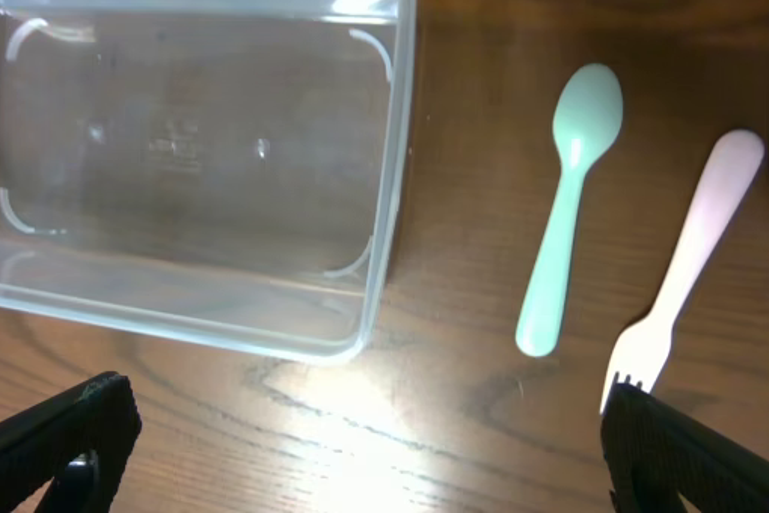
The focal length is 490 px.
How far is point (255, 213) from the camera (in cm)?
30.3
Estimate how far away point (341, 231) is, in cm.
29.2
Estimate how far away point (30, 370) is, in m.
0.347
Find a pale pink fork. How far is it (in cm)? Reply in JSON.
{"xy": [640, 355], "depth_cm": 25.8}
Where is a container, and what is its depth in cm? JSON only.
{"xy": [147, 115], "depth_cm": 31.4}
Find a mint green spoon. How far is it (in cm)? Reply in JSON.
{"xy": [588, 110], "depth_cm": 25.3}
